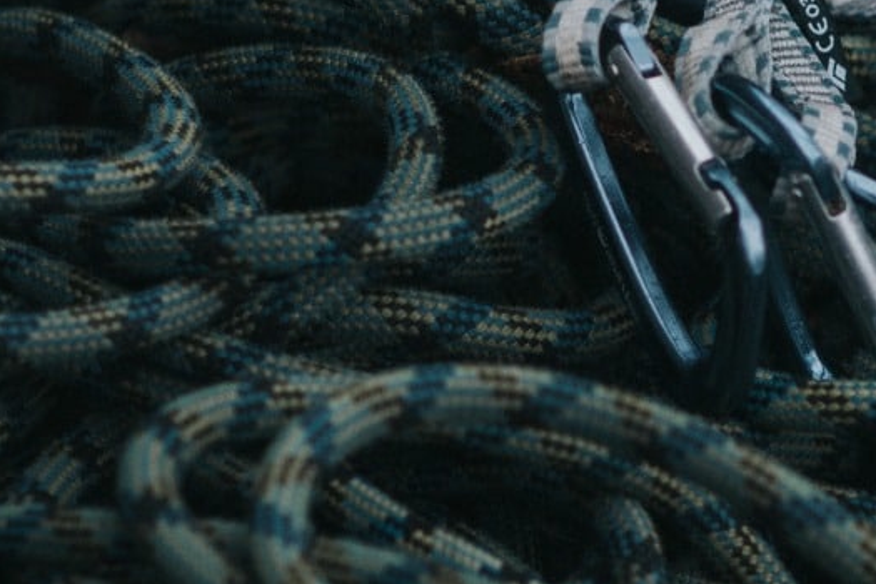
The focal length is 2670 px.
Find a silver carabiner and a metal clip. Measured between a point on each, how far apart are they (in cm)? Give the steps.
Silver carabiner: pixel (828, 221), depth ~ 51.3 cm
Metal clip: pixel (704, 202), depth ~ 50.3 cm
Difference in the image plane ~ 2.4 cm
Depth difference = 51.3 - 50.3 = 1.0 cm
Straight-line distance = sqrt(difference in the image plane**2 + depth difference**2) = sqrt(2.4**2 + 1.0**2) = 2.6 cm
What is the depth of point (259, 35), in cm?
58.5
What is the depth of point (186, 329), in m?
0.521
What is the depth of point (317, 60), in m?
0.569
